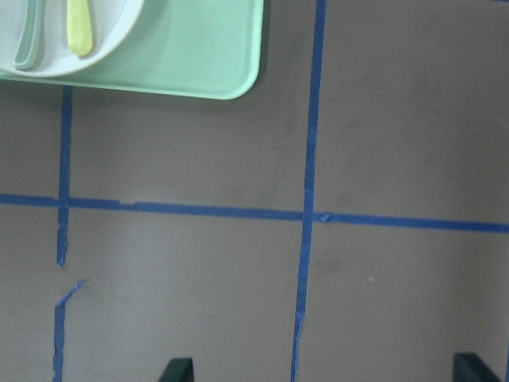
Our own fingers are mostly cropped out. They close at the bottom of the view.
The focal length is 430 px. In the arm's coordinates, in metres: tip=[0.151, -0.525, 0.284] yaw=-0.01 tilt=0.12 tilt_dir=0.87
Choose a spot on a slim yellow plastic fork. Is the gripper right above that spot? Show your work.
Slim yellow plastic fork: pixel (80, 36)
Spot straight below the gripper: (282, 265)
Gap right in the image ≈ -0.187 m
Gap up in the image ≈ 0.225 m
Image right, in the arm's axes = (cos(yaw), sin(yaw)) = (cos(-0.01), sin(-0.01)) = (1.000, -0.010)
Image up, in the arm's axes = (-sin(yaw), cos(yaw)) = (0.010, 1.000)
Move = gap right × image right + gap up × image up = -0.187 × (1.000, -0.010) + 0.225 × (0.010, 1.000) = (-0.185, 0.227) m
New position = tip + move = (0.151, -0.525) + (-0.185, 0.227) = (-0.034, -0.298) m
Length of the move = √((-0.185)² + 0.227²) = 0.293 m
Lined up (within 0.02 m)? 0.293 ≥ 0.02, so no
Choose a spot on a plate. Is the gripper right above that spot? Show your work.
Plate: pixel (115, 8)
Spot straight below the gripper: (282, 265)
Gap right in the image ≈ -0.158 m
Gap up in the image ≈ 0.254 m
Image right, in the arm's axes = (cos(yaw), sin(yaw)) = (cos(-0.01), sin(-0.01)) = (1.000, -0.010)
Image up, in the arm's axes = (-sin(yaw), cos(yaw)) = (0.010, 1.000)
Move = gap right × image right + gap up × image up = -0.158 × (1.000, -0.010) + 0.254 × (0.010, 1.000) = (-0.155, 0.256) m
New position = tip + move = (0.151, -0.525) + (-0.155, 0.256) = (-0.004, -0.269) m
Length of the move = √((-0.155)² + 0.256²) = 0.299 m
Lined up (within 0.02 m)? 0.299 ≥ 0.02, so no
